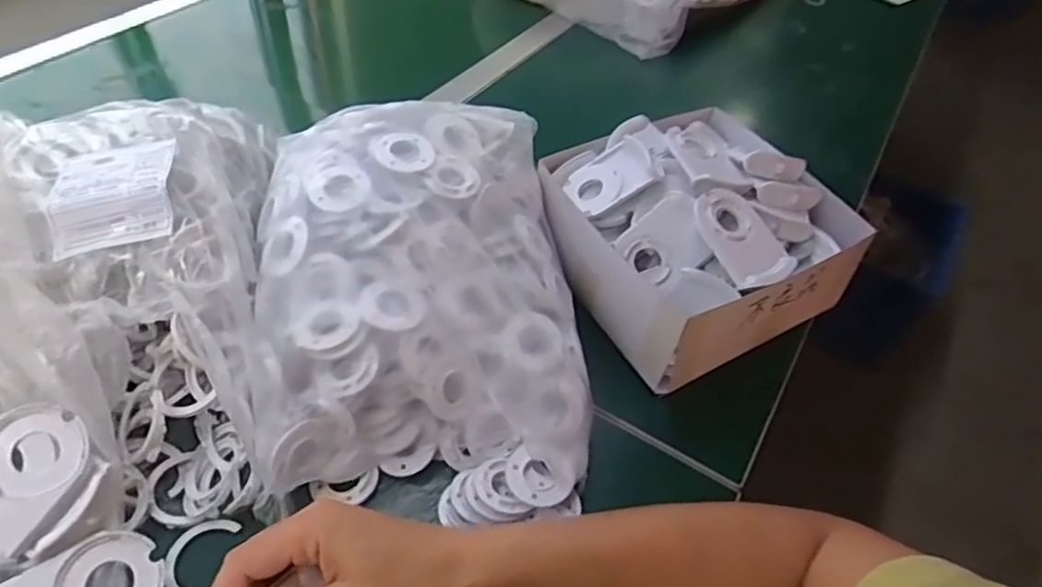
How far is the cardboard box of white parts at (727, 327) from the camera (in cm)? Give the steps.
Opposite edges: (580, 302), (815, 178)
Real size ≈ 22.7 cm
Size in the image = √((815 - 580)² + (302 - 178)²) = 266 px
Focal length ≈ 650 px
Distance = focal length × real size / size in the image = 650 × 22.7 / 266 = 55.5 cm
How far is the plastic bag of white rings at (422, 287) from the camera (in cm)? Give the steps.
Opposite edges: (444, 101), (444, 520)
Real size ≈ 31.4 cm
Size in the image = 520 - 101 = 419 px
Distance = focal length × real size / size in the image = 650 × 31.4 / 419 = 48.7 cm
